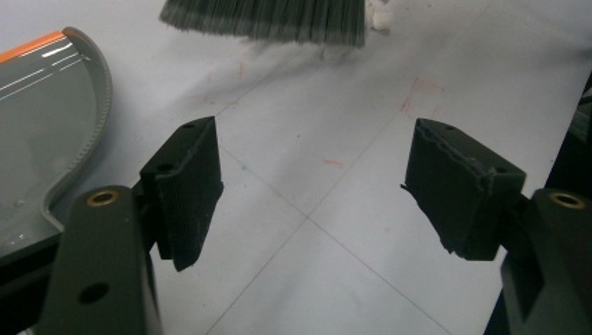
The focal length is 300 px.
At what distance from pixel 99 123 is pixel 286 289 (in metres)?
0.132

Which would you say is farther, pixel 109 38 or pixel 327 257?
pixel 109 38

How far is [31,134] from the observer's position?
7.37 inches

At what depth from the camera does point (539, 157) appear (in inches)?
8.73

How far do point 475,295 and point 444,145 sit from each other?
4.76 inches

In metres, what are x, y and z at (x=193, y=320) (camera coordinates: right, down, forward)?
(-0.050, 0.074, 0.146)

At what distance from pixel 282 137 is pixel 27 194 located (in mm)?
151

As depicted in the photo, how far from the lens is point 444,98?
0.789 feet

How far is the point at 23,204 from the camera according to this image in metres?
0.166

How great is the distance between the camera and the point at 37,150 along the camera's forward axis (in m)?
0.182

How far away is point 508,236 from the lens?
0.249 ft

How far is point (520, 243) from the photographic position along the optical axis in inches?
2.82

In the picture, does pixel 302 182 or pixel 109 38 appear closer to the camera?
pixel 302 182

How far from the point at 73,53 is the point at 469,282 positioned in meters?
0.304

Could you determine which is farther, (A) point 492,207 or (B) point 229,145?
(B) point 229,145

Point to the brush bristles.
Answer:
(272, 21)

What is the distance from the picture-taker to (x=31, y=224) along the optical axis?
0.161 metres

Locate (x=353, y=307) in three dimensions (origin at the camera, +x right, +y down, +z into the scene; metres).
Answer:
(0.030, 0.073, 0.156)
